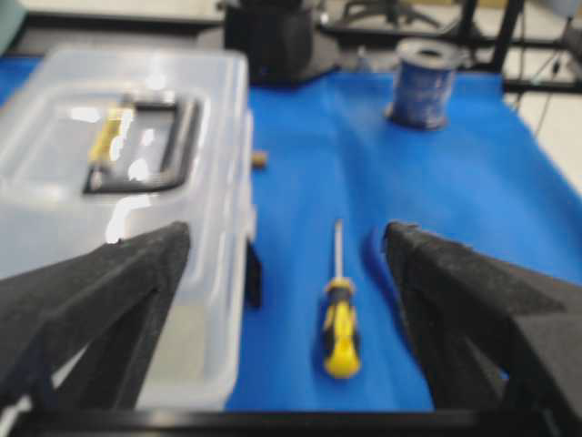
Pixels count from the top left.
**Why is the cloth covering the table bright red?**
The covering on the table is actually blue, not red.

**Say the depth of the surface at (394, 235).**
15.4 cm

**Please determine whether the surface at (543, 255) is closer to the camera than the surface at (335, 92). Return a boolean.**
true

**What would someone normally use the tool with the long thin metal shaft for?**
Turning screws

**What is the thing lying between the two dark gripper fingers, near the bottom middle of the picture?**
A screwdriver

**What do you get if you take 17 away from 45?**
Taking 17 away from 45 leaves 28.

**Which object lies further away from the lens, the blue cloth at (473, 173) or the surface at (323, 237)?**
the blue cloth at (473, 173)

